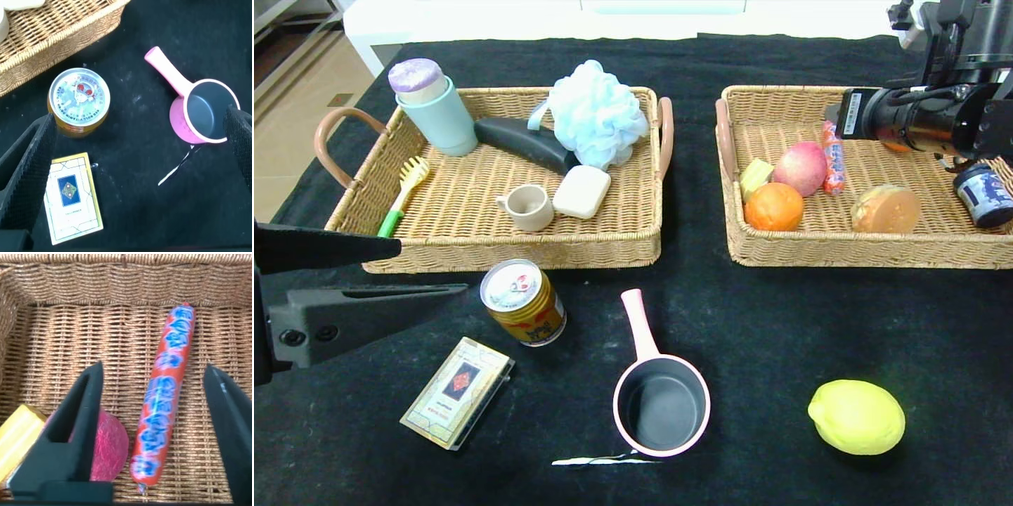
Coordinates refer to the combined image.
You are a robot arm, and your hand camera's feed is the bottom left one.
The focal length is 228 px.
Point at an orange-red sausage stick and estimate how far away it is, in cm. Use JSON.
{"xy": [164, 394], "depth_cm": 19.8}
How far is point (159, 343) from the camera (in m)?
0.22
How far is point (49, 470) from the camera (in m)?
0.07
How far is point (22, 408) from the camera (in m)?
0.20
